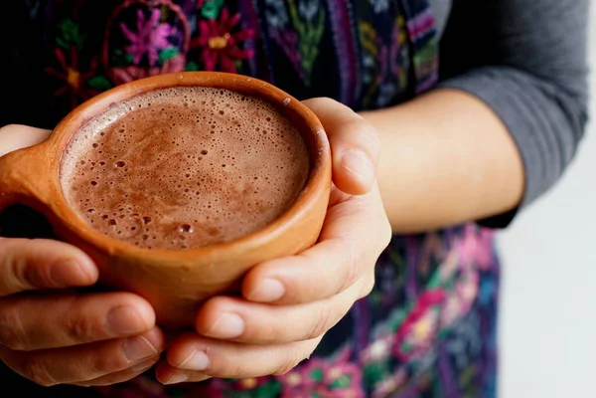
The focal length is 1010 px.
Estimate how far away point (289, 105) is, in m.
0.415
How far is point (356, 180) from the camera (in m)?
0.399
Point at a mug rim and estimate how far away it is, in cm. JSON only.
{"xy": [192, 81], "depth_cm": 42.6}
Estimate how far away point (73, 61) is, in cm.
50.9
